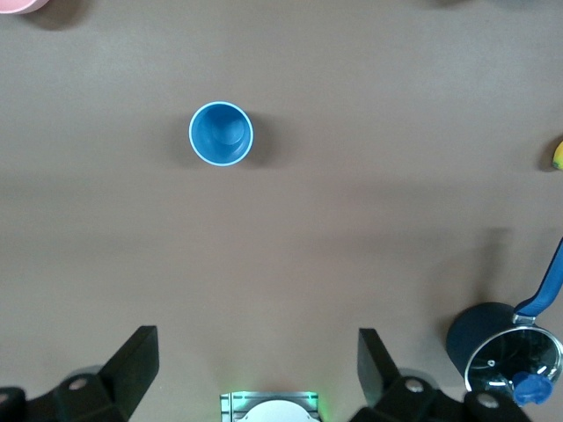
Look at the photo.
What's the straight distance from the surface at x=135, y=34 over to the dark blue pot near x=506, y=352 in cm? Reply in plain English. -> Roughly 78.0 cm.
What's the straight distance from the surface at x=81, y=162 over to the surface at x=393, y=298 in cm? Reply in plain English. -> Roughly 57.9 cm.
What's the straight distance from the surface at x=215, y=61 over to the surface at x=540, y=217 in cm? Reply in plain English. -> Roughly 60.0 cm.
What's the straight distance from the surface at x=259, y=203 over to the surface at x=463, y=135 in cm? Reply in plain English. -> Roughly 34.4 cm.
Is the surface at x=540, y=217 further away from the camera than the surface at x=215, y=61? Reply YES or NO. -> YES
